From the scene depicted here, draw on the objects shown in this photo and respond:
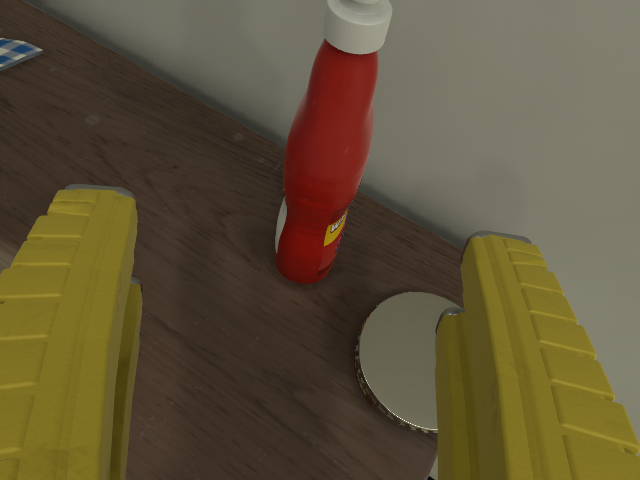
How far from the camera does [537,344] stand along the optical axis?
97mm

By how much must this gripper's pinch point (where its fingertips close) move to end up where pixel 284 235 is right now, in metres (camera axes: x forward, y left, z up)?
(0.176, 0.018, 0.014)

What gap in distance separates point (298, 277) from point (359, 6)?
203 millimetres

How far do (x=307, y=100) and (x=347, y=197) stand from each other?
2.45 inches

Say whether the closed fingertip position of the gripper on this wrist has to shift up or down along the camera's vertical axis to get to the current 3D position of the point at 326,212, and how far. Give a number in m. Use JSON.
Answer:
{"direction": "up", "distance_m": 0.027}

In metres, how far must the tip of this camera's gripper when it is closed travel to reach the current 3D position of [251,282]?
0.220

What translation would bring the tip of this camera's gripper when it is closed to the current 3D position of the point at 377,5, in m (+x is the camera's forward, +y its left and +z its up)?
(0.056, -0.031, 0.114)

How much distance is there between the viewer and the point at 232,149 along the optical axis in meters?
0.428

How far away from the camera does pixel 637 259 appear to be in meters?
0.333

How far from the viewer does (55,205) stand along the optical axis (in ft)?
0.381

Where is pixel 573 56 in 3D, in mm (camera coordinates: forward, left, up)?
(262, -144, 104)

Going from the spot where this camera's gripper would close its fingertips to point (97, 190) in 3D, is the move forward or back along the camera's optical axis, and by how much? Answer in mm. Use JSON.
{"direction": "back", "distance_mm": 19}

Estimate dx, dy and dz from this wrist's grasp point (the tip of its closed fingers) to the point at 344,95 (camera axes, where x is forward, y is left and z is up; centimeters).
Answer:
(8.2, -1.8, 8.2)

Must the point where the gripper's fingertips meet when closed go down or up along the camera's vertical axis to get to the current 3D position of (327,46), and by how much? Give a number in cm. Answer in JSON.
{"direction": "up", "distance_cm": 10.3}

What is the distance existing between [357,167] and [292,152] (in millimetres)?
37

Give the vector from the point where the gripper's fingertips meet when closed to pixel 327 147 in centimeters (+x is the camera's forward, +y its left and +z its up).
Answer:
(9.7, -1.0, 6.0)

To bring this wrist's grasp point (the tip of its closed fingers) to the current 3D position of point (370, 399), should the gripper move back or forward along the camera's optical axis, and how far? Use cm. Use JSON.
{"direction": "forward", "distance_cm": 16.7}

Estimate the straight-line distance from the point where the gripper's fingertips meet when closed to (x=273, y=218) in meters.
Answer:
0.252

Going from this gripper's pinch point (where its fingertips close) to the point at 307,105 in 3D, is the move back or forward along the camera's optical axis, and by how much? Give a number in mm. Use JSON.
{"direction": "forward", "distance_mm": 94}

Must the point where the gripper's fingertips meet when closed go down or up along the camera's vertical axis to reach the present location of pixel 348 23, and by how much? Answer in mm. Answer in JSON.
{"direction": "up", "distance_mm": 105}
